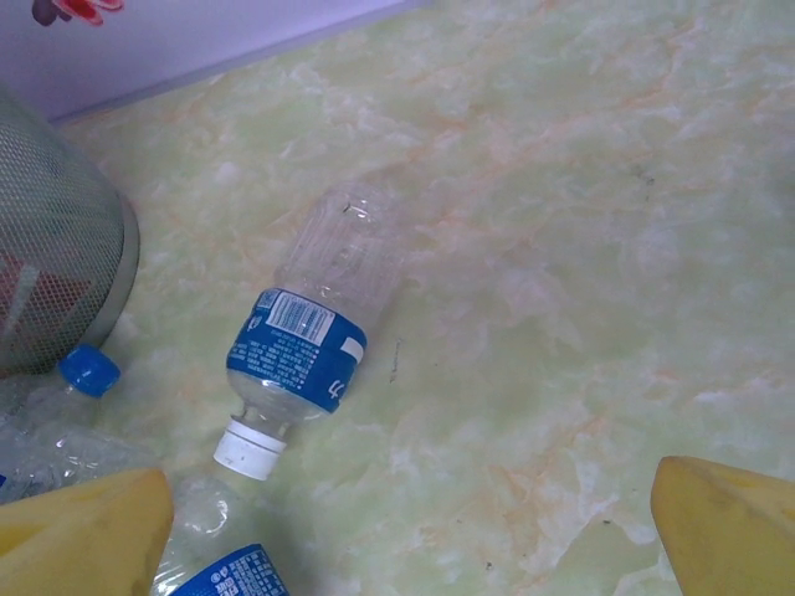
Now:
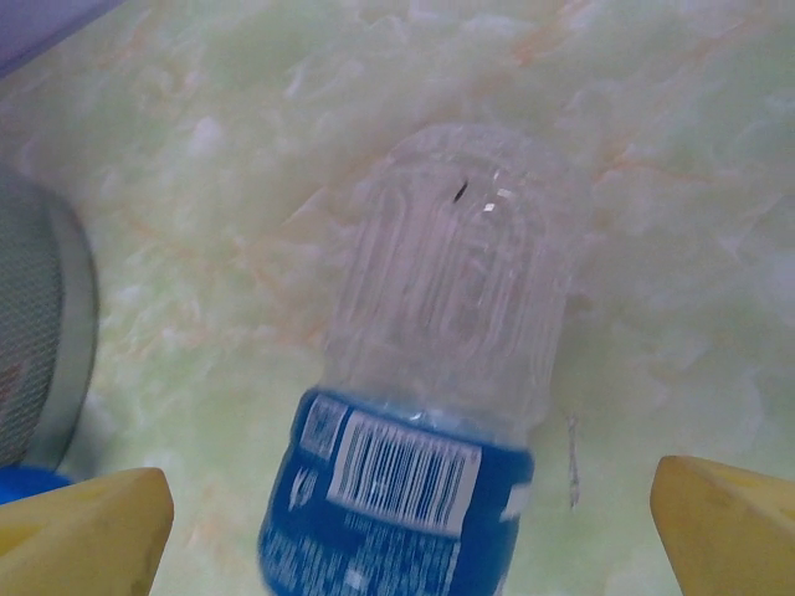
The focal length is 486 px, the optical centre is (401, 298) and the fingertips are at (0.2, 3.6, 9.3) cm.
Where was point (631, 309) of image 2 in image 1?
[438, 289]
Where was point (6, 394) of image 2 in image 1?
[79, 295]
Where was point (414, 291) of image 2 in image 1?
[319, 246]
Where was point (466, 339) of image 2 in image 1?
[338, 269]
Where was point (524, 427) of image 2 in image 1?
[361, 318]
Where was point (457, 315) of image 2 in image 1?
[336, 259]
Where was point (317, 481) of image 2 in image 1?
[261, 318]
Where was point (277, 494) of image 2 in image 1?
[241, 330]
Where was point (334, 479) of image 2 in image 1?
[269, 316]
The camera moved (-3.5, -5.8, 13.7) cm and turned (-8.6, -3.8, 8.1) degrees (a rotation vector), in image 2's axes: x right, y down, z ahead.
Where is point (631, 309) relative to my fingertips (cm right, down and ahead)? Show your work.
Same point in image 1: (438, 289)
Lens distortion: small
Corrected for the turn = (438, 289) rotated by (8.6, 3.8, -8.1) degrees = (464, 208)
Shift in x = 464 − 631 = -167 px
Pixels from centre = 464 − 401 = 63 px
Depth = (focal length × move right − pixels from centre × move ahead) / shift = (486 × (-3.5) − 63 × 13.7) / (-167) = (-1701 − 863.1) / (-167) = -2564.1 / (-167) = 15.4 cm
Right of the camera = (x − centre x) × depth / focal length = (631 − 401) × 15.4 / 486 = 7.3 cm
Down from the camera = (y − centre y) × depth / focal length = (309 − 298) × 15.4 / 486 = 0.3 cm
From the fingertips = (right, down, depth) − fingertips = (7.3, 0.3, 15.4) − (0.2, 3.6, 9.3) = (7.1, -3.3, 6.1) cm
Between the fingers? no
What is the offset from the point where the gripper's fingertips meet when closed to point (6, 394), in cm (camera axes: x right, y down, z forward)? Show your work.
Same point in image 1: (79, 295)
Lens distortion: small
Corrected for the turn = (79, 295) rotated by (8.6, 3.8, -8.1) degrees = (120, 265)
Shift in y = 265 − 394 = -129 px
Pixels from centre = 265 − 298 = -33 px
Depth = (focal length × move down − pixels from centre × move ahead) / shift = (486 × (-5.8) − (-33) × 13.7) / (-129) = (-2818.8 − (-452.1)) / (-129) = -2366.7 / (-129) = 18.3 cm
Right of the camera ≈ -15.1 cm
Down from the camera ≈ 3.7 cm
From the fingertips = (right, down, depth) − fingertips = (-15.1, 3.7, 18.3) − (0.2, 3.6, 9.3) = (-15.3, 0.1, 9.0) cm
Between the fingers? no
